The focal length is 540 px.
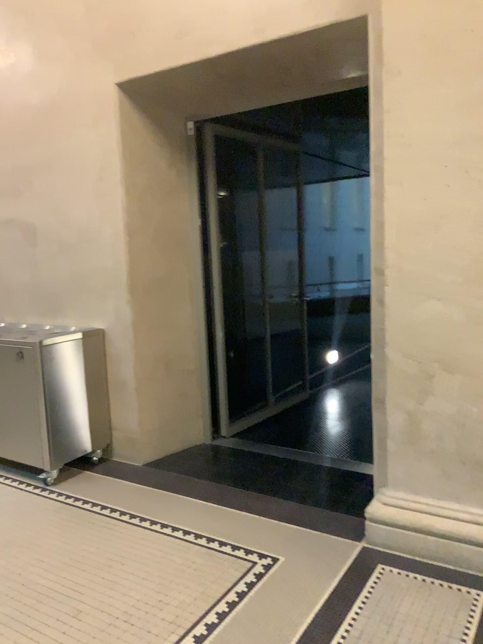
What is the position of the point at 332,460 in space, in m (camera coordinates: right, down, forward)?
(0.65, 1.03, 3.81)

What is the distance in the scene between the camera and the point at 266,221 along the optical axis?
484cm

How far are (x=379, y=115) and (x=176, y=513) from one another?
247cm

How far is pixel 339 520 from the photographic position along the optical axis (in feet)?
9.85

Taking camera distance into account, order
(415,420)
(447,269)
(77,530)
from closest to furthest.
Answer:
(447,269) → (415,420) → (77,530)

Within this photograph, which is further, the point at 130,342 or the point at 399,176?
the point at 130,342

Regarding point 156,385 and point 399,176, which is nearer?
point 399,176

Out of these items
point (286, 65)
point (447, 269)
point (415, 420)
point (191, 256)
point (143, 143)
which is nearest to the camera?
point (447, 269)

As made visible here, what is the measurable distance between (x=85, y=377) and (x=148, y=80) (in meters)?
2.11

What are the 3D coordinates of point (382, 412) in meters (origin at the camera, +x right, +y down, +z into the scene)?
(0.74, 0.51, 2.79)

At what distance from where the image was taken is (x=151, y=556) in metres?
2.72

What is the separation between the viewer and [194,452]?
4133 millimetres

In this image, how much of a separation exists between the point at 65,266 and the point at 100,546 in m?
2.18

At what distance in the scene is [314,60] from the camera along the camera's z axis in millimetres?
3105

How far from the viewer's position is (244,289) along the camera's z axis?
15.0ft

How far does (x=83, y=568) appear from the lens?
264 centimetres

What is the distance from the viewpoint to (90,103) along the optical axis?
3818 millimetres

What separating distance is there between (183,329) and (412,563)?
2.28m

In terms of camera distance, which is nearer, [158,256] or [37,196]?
[158,256]

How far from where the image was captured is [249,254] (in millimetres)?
4629

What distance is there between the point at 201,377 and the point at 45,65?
265 centimetres

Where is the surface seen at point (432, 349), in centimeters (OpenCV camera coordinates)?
(92, 17, 256)

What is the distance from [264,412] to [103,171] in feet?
8.15
